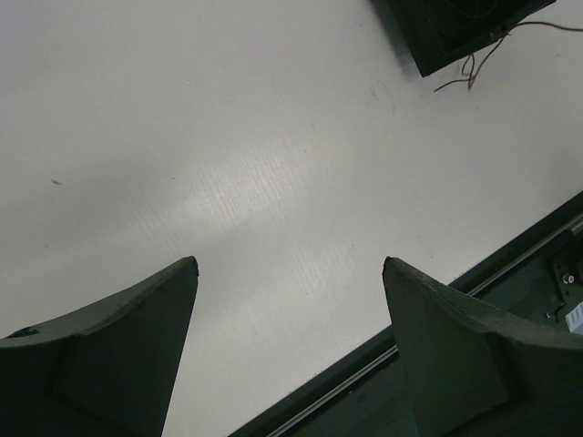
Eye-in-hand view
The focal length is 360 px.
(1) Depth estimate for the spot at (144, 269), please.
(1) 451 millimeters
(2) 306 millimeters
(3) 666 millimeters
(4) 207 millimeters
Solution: 2
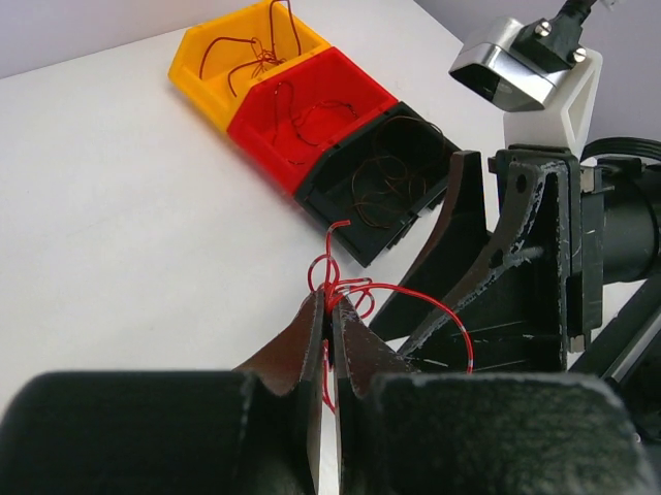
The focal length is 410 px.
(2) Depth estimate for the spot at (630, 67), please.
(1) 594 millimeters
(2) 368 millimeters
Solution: 1
